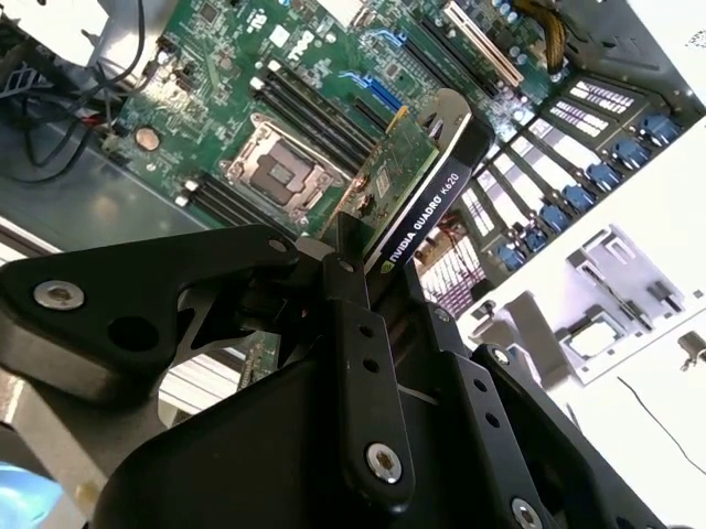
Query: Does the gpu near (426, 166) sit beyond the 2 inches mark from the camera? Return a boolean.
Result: True
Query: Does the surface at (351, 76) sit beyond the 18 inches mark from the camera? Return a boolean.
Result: False
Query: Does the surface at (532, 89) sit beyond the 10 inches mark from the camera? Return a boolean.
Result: True
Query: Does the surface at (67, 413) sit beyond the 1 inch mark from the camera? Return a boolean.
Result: True
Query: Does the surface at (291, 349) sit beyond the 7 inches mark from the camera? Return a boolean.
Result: False
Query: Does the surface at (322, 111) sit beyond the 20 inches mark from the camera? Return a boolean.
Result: False
